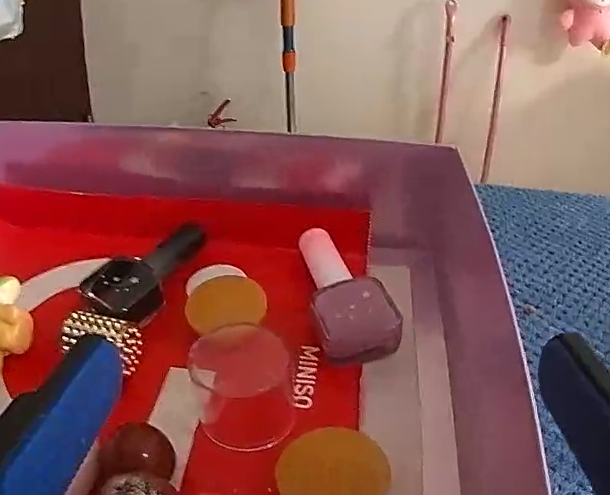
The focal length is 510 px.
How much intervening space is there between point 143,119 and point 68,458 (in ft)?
5.030

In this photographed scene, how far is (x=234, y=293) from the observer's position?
23.3cm

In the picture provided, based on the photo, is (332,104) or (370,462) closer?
(370,462)

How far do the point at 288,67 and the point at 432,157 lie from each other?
1000 mm

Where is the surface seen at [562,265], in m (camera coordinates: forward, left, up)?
(0.283, -0.157, -0.014)

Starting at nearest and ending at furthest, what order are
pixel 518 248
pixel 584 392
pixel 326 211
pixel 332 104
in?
pixel 584 392 → pixel 326 211 → pixel 518 248 → pixel 332 104

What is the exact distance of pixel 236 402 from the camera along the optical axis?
0.554 ft

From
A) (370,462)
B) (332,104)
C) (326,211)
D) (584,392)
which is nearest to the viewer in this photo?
(584,392)

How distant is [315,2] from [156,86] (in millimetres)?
539

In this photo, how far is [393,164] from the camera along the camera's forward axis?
0.856 feet

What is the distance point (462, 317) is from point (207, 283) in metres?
0.117

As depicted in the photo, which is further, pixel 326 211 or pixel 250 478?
pixel 326 211

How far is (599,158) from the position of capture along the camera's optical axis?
1.316m

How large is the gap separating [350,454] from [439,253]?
136 mm

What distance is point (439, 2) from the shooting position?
1151 mm

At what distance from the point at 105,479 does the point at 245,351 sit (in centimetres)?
7.1

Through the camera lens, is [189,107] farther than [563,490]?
Yes

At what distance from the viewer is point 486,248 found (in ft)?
0.611

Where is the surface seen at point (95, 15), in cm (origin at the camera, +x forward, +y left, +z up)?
(130.8, 63.6, 67.5)

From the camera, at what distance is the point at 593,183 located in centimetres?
136.6

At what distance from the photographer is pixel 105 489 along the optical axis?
14.4 cm

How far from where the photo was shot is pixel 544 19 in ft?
3.690

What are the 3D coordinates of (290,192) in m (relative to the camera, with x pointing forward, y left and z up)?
(0.275, 0.008, 0.030)
